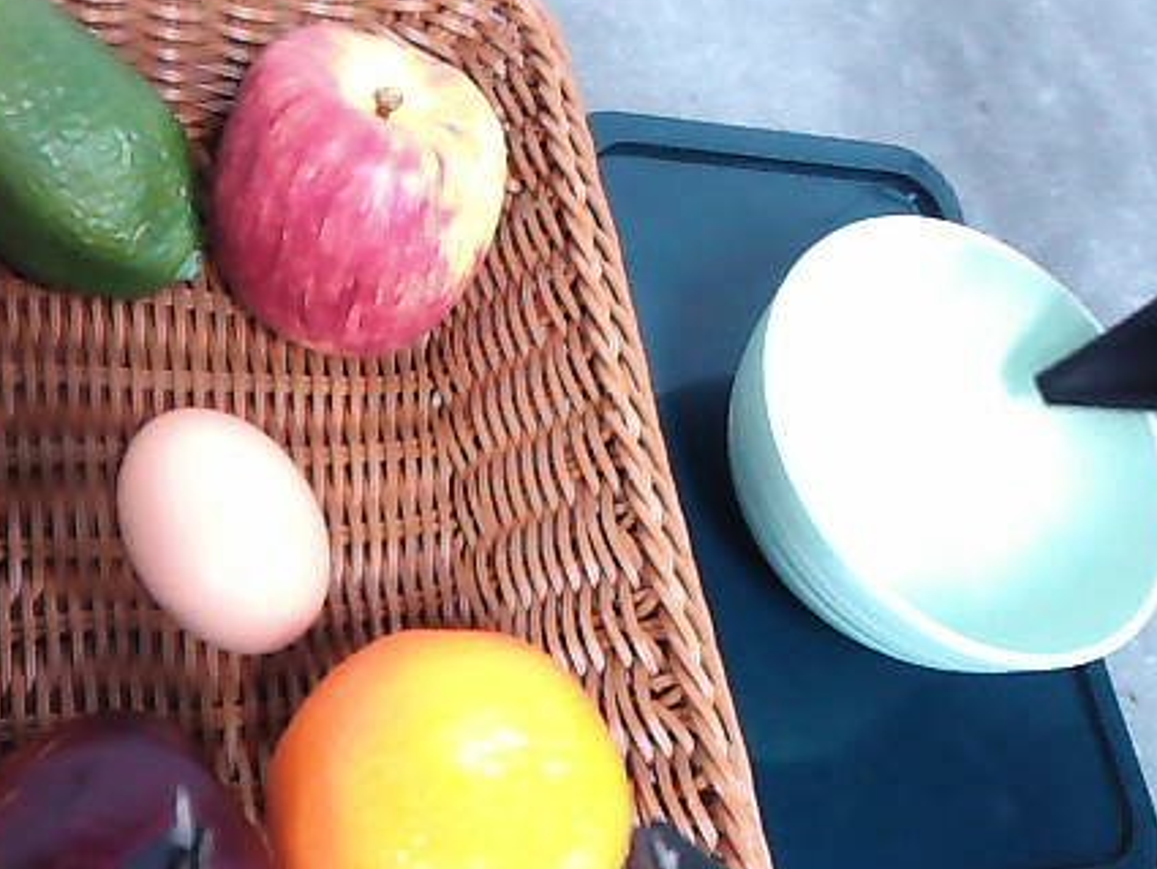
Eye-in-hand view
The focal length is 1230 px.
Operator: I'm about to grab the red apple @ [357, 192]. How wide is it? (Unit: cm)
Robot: About 6.7 cm
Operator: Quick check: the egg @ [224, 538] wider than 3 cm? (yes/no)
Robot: Yes
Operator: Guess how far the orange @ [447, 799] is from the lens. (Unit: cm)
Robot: About 24.5 cm
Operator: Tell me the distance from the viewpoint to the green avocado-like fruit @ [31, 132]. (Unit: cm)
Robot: About 27.4 cm
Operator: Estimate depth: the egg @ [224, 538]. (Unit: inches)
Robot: About 10.6 in
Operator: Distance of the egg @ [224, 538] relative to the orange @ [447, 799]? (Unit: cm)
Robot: About 7.6 cm
